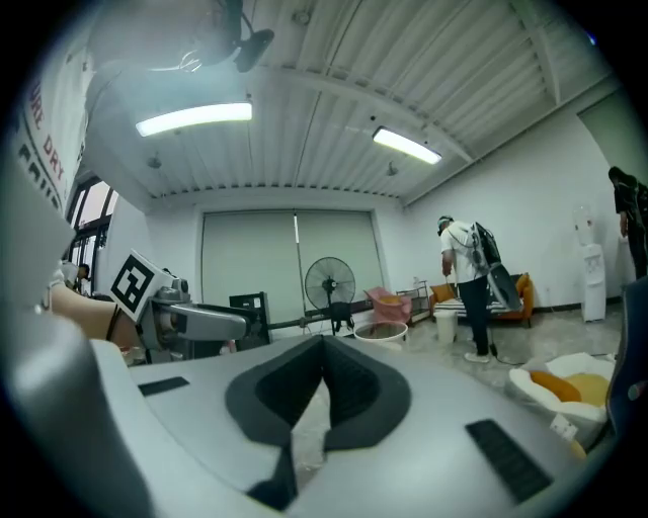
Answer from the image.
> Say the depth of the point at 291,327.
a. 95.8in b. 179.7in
a
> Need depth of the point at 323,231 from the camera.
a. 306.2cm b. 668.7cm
a
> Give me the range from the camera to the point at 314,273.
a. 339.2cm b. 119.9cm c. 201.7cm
c
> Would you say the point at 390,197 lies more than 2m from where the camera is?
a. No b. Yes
b
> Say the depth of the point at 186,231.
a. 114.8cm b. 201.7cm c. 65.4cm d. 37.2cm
b
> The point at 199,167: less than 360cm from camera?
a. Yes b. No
a
